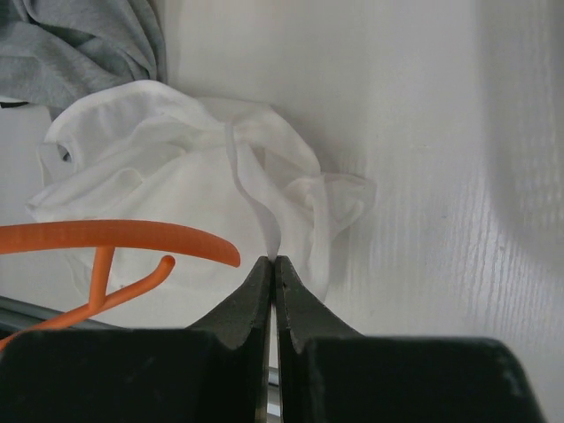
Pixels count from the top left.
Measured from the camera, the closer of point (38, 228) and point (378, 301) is point (38, 228).
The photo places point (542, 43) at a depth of 198 mm.
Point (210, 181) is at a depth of 241 mm.
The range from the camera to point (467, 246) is 219 mm.
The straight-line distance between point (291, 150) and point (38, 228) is 155 mm.
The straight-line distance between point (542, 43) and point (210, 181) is 217 mm.
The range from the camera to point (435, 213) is 224 mm.
